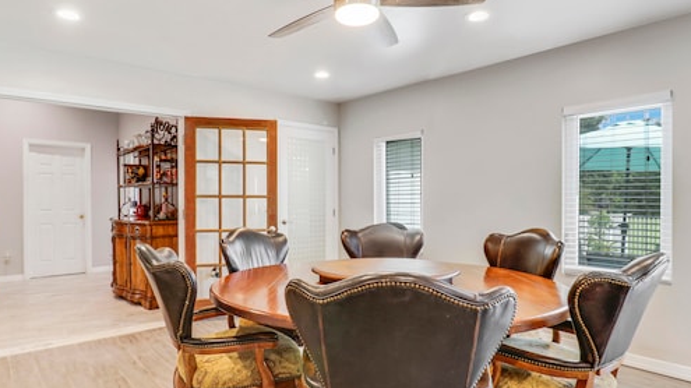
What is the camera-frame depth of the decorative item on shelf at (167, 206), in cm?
519.3
